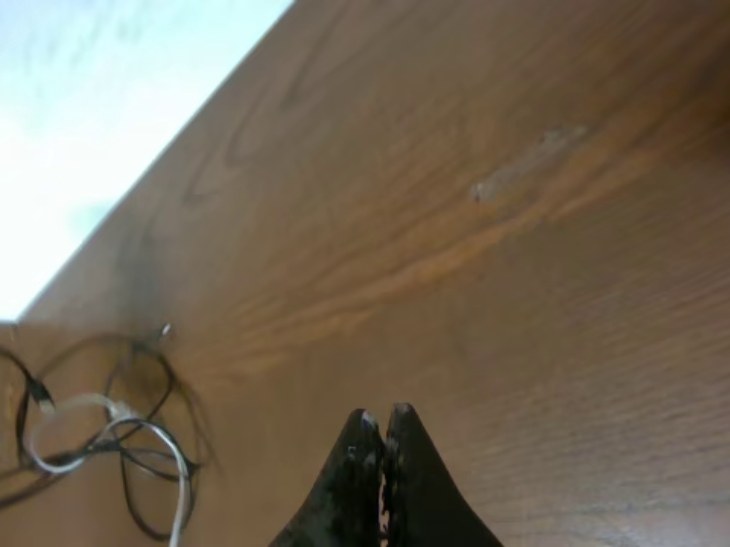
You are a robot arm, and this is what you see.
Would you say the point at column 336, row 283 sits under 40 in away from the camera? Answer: yes
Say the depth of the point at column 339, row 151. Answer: 17.1 in
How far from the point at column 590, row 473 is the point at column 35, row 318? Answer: 40.3 in
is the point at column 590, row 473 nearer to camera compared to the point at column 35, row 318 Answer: yes
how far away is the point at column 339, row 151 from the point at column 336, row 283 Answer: 4.6 in
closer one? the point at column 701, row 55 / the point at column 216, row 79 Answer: the point at column 701, row 55
